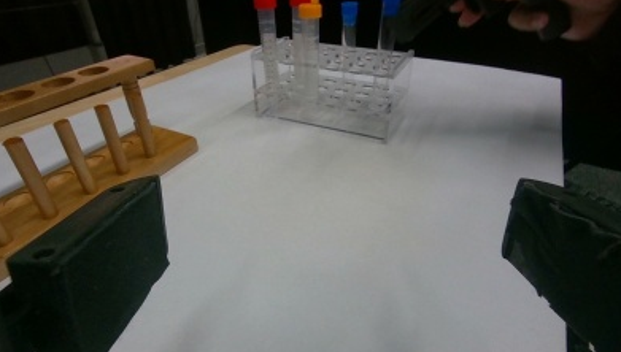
<question>Checking: how far is pixel (261, 316) from my camera right now? Round it.</question>
<answer>19 centimeters</answer>
<question>What's the depth to pixel (105, 327)? Round it.</question>
<answer>6 centimeters</answer>
<question>How far does pixel (270, 325) sit from pixel (177, 154)? Round it.</question>
<answer>19 centimeters</answer>
<question>please estimate depth for pixel (275, 114)
Round it.</question>
<answer>40 centimeters</answer>
<question>How far off is pixel (105, 327) from pixel (477, 229)? Round it.</question>
<answer>24 centimeters</answer>
